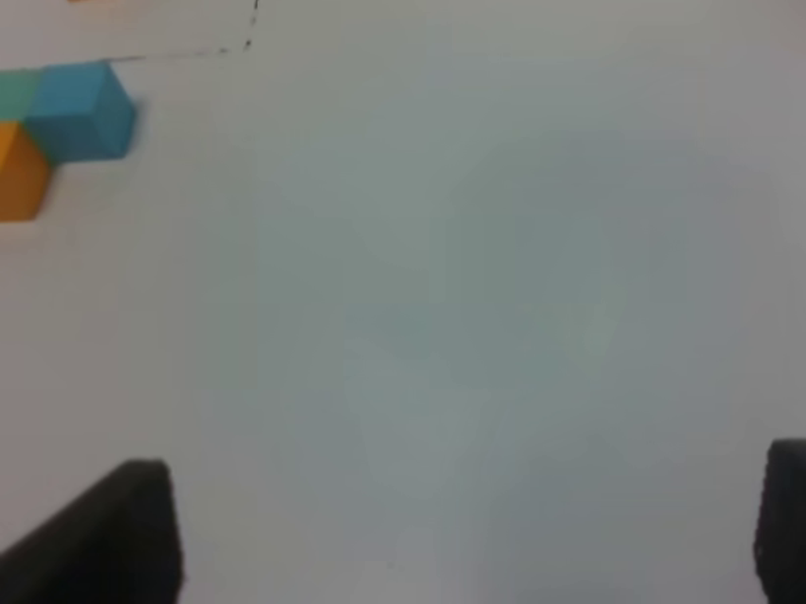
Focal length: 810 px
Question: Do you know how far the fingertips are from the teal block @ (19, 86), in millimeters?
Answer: I'd put it at 416 millimeters.

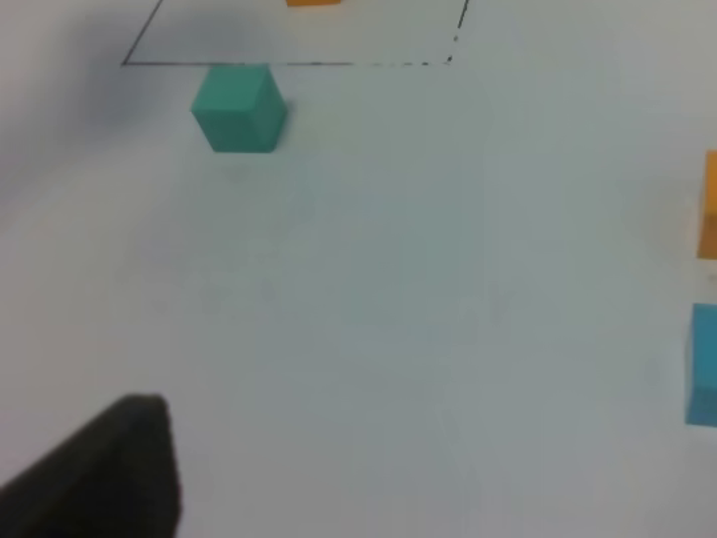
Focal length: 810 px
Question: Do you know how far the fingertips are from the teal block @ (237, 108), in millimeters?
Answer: I'd put it at 370 millimeters.

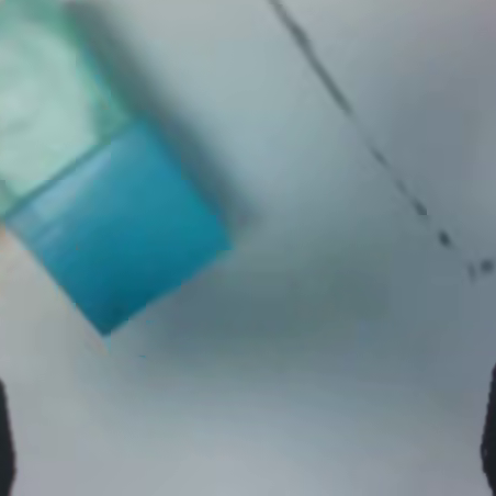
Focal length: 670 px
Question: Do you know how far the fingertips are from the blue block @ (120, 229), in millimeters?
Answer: I'd put it at 54 millimeters.

